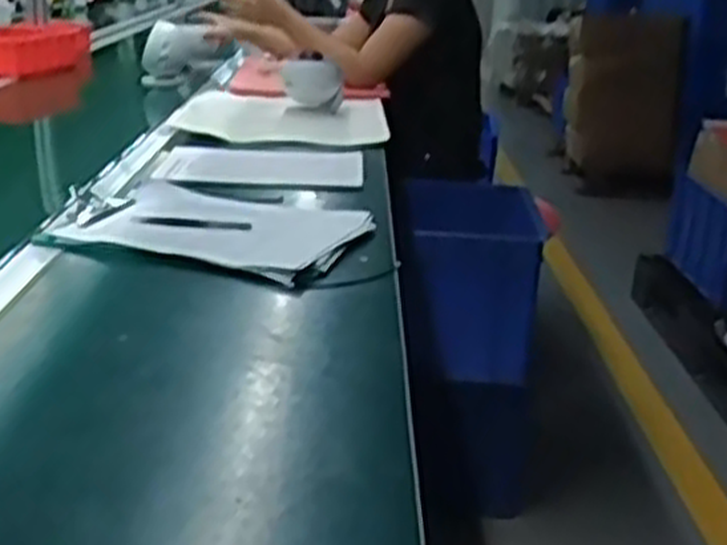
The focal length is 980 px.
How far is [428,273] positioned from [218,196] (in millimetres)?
680

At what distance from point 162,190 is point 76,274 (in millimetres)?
269

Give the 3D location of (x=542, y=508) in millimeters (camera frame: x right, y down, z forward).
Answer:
(334, 439, 1840)

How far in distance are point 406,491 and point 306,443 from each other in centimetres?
9.0

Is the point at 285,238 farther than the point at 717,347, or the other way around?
the point at 717,347

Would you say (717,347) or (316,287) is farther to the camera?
(717,347)

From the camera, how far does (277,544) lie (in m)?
0.548

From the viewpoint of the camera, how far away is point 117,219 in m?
1.087

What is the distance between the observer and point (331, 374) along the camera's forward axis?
2.467 ft

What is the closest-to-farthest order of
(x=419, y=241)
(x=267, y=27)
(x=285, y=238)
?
1. (x=285, y=238)
2. (x=419, y=241)
3. (x=267, y=27)

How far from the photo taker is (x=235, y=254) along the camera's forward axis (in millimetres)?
986

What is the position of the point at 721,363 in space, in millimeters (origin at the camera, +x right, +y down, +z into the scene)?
(830, 211, 2306)

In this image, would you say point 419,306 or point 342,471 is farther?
point 419,306

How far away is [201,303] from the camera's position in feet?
2.929

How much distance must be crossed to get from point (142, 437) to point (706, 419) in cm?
193.6

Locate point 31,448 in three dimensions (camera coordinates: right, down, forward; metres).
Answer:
(-0.213, 0.113, 0.627)

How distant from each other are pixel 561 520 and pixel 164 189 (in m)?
1.054

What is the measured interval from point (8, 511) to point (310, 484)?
17.8 cm

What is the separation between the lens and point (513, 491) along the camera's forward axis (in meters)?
1.839

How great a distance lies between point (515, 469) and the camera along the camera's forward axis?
6.007 feet

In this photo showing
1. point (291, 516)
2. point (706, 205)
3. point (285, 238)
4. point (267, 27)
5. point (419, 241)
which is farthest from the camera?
point (706, 205)

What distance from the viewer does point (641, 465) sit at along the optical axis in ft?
5.798

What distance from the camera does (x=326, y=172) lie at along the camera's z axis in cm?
140.1
